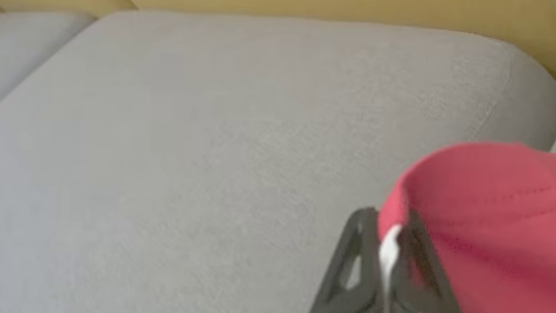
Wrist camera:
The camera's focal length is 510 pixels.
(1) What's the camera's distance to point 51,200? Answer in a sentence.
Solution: Its depth is about 69.9 centimeters.
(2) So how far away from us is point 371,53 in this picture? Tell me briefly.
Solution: Depth: 56.1 centimeters.
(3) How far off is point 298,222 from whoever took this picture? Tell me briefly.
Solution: Maybe 43.6 centimeters.
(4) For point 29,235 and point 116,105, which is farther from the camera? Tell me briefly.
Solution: Farther: point 116,105
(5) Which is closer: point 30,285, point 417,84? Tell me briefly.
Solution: Point 417,84, it seems.
